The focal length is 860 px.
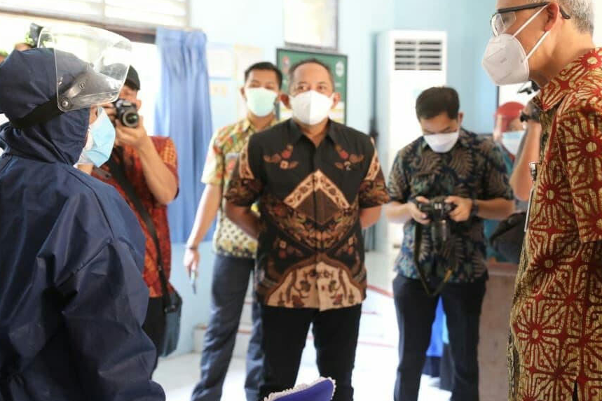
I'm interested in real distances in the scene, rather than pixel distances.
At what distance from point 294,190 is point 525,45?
4.23 feet

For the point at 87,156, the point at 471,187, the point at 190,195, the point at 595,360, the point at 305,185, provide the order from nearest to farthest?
1. the point at 595,360
2. the point at 87,156
3. the point at 305,185
4. the point at 471,187
5. the point at 190,195

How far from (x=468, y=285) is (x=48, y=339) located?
2.18 metres

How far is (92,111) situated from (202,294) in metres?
3.84

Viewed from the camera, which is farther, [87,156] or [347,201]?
[347,201]

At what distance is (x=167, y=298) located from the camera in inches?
118

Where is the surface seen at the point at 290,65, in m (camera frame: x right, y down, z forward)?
(-0.08, -1.02, 6.50)

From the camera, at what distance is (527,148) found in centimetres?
344

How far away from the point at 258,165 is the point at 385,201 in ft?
1.65

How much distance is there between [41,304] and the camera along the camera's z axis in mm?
1578

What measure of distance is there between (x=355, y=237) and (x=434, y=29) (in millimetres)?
5183

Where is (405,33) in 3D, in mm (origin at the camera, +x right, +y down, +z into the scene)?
(906, -1453, 7486)

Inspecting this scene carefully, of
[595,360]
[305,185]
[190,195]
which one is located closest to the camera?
[595,360]

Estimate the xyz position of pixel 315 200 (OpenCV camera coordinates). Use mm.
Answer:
(49, 0, 2891)

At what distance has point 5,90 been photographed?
164 centimetres

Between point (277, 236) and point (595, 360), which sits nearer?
point (595, 360)

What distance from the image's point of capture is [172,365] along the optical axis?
5.15m

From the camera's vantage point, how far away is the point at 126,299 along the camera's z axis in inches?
63.3

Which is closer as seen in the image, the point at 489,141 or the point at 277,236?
the point at 277,236

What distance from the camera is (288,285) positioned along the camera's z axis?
290 cm

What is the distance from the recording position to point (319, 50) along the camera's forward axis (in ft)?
22.7

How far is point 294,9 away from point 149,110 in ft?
5.55

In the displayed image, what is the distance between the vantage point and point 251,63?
19.9 ft
